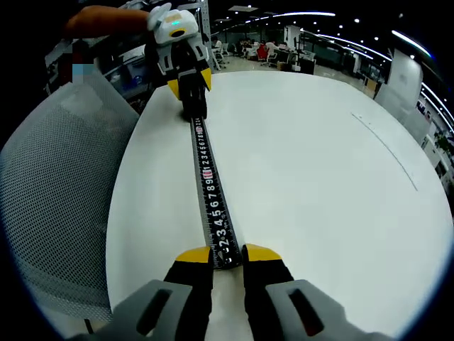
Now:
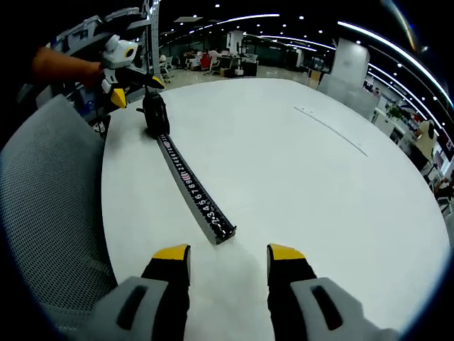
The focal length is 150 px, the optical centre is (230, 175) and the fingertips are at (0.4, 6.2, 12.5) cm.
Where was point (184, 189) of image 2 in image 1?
[200, 189]
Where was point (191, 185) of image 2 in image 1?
[211, 186]
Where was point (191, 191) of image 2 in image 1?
[207, 195]
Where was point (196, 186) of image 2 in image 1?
[215, 189]
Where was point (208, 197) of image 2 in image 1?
[225, 208]
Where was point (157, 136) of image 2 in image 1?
[190, 118]
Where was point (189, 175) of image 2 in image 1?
[213, 172]
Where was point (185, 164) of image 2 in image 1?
[212, 158]
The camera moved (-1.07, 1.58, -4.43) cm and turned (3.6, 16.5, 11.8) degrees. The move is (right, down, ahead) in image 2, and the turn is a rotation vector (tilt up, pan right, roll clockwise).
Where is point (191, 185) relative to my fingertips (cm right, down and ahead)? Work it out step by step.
Match in image 1: (211, 186)
Lens distortion: small
Without the rotation = (211, 186) rotated by (-3.6, -16.5, -11.8) degrees = (168, 206)
Disparity in x = 168 - 191 = -23 px
Pixels from centre = 168 - 230 = -62 px
Depth = (focal length · move right - pixels from centre · move ahead) / disparity = (150 · (-1.07) - (-62) · (-4.43)) / (-23) = (-160.5 - 274.66) / (-23) = -435.16 / (-23) = 18.9 cm
Right of the camera = (x - centre x) · depth / focal length = (191 - 230) · 18.9 / 150 = -4.9 cm
Down from the camera = (y - centre y) · depth / focal length = (185 - 175) · 18.9 / 150 = 1.3 cm
From the fingertips = (right, down, depth) - fingertips = (-4.9, 1.3, 18.9) - (0.4, 6.2, 12.5) = (-5.3, -4.9, 6.4) cm
Would the fingertips close on that exact spot? no
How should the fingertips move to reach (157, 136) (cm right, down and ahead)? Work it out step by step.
Match in image 1: (190, 118)
Lens distortion: too large to triangulate
Depth by eye ≈ 27.8 cm
Right of the camera ≈ -15.2 cm
Down from the camera ≈ -8.2 cm
From the fingertips = (right, down, depth) - fingertips = (-15.2, -8.2, 27.8) - (0.4, 6.2, 12.5) = (-15.6, -14.4, 15.3) cm
Would the fingertips close on that exact spot? no
